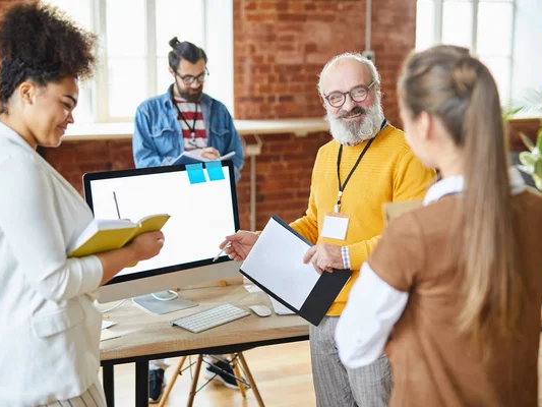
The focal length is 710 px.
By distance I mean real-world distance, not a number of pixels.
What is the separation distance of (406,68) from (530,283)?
1.46 ft

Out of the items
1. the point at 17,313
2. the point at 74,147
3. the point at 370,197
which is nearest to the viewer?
the point at 17,313

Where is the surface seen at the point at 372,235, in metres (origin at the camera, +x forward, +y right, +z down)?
(2.12, 0.30, 0.10)

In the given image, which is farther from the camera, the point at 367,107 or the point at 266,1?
the point at 266,1

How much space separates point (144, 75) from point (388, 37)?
1987mm

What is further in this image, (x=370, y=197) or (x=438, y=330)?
(x=370, y=197)

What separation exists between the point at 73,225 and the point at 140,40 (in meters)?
3.94

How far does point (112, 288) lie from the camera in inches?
88.0

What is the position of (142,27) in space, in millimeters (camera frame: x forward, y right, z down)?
(5230, -941, -1289)

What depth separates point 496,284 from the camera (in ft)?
3.89

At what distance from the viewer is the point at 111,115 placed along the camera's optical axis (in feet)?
17.1

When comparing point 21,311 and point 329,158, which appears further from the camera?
point 329,158

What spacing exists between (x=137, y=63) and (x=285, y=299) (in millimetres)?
3544

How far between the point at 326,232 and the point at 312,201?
9.8 inches

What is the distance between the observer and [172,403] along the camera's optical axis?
11.1 ft

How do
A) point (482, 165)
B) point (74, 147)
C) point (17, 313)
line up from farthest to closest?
point (74, 147) > point (17, 313) > point (482, 165)

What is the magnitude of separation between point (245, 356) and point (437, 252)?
290cm

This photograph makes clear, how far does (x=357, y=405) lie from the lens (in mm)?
2227

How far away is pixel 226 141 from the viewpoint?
4.01 meters

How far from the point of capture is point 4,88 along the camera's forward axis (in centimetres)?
153

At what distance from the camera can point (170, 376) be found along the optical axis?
3.75 meters

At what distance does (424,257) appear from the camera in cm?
119

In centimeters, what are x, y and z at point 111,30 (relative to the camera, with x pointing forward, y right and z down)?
(511, -115, -125)
